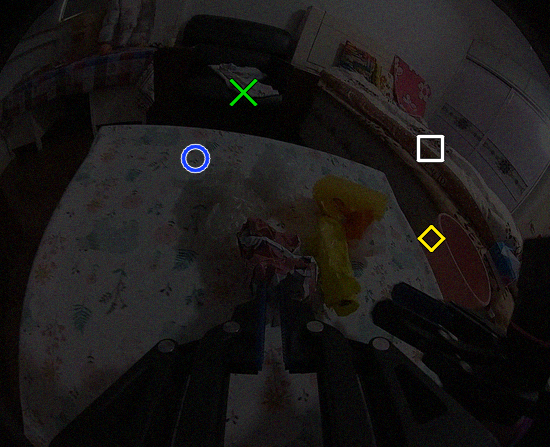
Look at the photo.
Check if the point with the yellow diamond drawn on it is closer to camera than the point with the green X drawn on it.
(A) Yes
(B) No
(A)
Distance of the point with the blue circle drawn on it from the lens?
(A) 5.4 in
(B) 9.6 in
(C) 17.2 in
(B)
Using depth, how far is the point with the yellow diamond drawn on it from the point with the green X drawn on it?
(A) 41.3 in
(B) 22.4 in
(A)
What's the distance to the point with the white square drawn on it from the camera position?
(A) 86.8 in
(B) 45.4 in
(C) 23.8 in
(C)
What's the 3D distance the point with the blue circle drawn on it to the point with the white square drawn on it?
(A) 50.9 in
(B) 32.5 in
(B)
